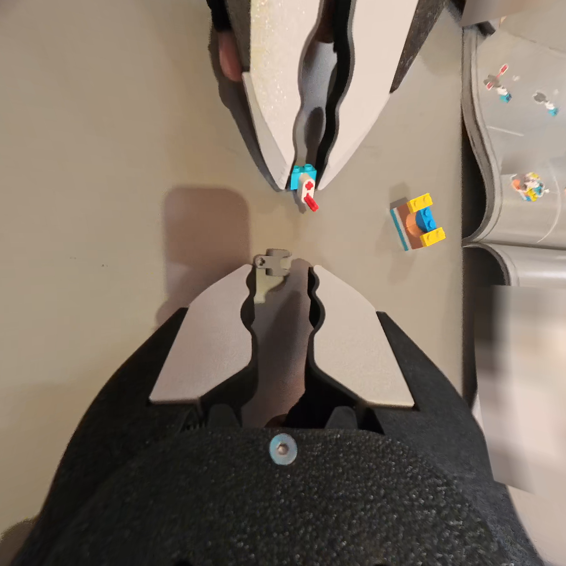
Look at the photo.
From the lens, the surface at 38,219 is about 0.12 metres away.
The surface at 102,0 has a depth from the camera of 0.13 metres.
In camera coordinates, the surface at 305,283 has a depth of 0.16 metres.
From where the picture was taken, the surface at 166,306 is about 0.14 metres away.
Taking depth into account, the surface at 99,240 and the surface at 38,219 are 0.03 metres apart.
